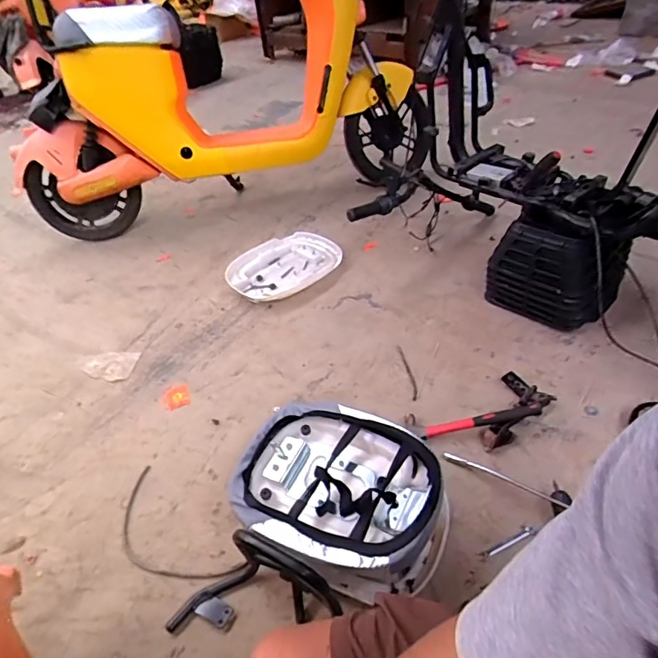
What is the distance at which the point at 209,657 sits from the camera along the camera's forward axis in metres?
0.774

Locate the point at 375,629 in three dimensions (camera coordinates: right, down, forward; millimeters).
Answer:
(47, 304, 491)

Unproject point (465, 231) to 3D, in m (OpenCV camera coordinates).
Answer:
(0.454, -0.323, 1.612)

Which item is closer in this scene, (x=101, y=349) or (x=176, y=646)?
(x=176, y=646)

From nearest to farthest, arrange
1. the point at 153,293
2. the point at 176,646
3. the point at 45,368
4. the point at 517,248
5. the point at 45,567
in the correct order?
the point at 176,646 → the point at 45,567 → the point at 517,248 → the point at 45,368 → the point at 153,293

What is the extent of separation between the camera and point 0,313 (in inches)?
58.85

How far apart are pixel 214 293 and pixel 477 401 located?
0.821 m

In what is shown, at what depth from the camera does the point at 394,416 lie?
1.080 m

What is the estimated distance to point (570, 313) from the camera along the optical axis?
116.9cm

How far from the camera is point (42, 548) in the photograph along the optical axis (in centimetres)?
93.3

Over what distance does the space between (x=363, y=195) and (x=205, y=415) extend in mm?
1154

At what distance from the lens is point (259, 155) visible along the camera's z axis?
1.649 m

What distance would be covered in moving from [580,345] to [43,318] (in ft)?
4.899

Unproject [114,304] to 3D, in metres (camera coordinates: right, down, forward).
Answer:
(-0.653, -0.076, 1.474)

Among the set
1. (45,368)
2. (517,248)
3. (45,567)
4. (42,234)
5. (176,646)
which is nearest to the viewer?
(176,646)

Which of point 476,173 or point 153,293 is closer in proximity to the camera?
point 476,173

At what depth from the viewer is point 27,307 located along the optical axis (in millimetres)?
1499

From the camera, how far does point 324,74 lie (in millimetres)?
1520

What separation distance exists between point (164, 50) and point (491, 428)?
1399 mm

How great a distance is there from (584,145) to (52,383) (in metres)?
2.200

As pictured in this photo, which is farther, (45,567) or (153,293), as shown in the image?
(153,293)

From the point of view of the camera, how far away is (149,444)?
107.7 centimetres

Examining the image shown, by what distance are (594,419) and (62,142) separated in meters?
1.707
